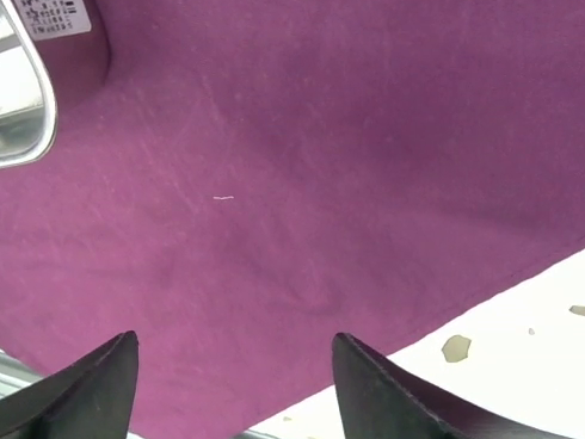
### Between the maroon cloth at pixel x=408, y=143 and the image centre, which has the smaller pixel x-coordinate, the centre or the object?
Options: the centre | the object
the centre

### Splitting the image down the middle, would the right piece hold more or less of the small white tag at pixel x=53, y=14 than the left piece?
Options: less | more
less

